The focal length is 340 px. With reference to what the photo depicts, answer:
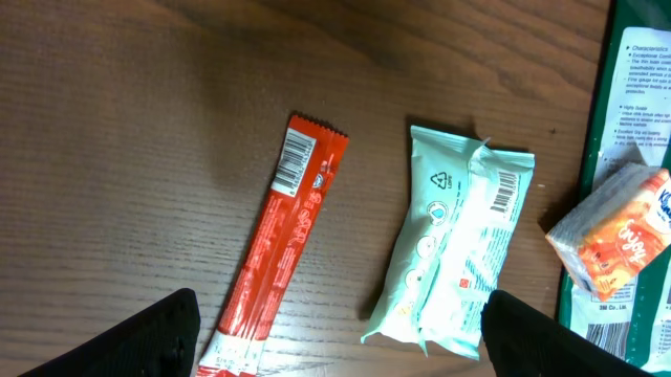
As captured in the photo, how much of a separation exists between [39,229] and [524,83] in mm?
277

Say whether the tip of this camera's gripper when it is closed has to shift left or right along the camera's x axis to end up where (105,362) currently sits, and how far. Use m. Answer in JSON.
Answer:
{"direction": "left", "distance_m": 0.040}

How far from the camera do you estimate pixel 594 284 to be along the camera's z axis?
0.204 metres

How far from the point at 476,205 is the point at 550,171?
0.075m

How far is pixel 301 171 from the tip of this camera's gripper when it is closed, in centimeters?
9.5

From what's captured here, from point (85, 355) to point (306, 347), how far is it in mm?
165

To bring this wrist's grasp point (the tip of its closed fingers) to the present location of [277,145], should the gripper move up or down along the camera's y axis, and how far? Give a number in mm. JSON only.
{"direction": "up", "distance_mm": 57}

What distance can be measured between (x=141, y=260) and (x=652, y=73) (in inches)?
12.56

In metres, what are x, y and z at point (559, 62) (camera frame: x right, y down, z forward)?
(0.137, -0.079, 0.209)

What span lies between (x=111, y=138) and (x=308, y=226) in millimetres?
107

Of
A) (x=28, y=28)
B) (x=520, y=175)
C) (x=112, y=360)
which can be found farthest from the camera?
(x=520, y=175)

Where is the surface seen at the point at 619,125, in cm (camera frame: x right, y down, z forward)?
(17.8, -4.1, 21.3)

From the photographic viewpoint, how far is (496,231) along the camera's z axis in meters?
0.197

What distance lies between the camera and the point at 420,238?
0.597 ft

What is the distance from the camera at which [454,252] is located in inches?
7.51

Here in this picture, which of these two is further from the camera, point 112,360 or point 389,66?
point 389,66

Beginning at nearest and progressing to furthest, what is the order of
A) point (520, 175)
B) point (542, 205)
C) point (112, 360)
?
1. point (112, 360)
2. point (520, 175)
3. point (542, 205)

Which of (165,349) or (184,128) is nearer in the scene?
(165,349)

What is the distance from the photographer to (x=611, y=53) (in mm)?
207

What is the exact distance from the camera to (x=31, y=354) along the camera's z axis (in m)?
0.175

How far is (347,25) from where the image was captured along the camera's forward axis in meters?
0.179

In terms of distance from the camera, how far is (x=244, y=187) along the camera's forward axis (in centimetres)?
18.2

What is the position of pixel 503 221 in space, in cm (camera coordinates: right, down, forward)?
(9.6, 1.9, 19.6)

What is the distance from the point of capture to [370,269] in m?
0.207

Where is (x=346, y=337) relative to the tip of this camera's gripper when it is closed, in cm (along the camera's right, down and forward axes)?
(0.6, 5.9, 11.7)

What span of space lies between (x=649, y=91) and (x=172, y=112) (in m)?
0.281

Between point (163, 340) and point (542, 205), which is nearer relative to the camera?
point (163, 340)
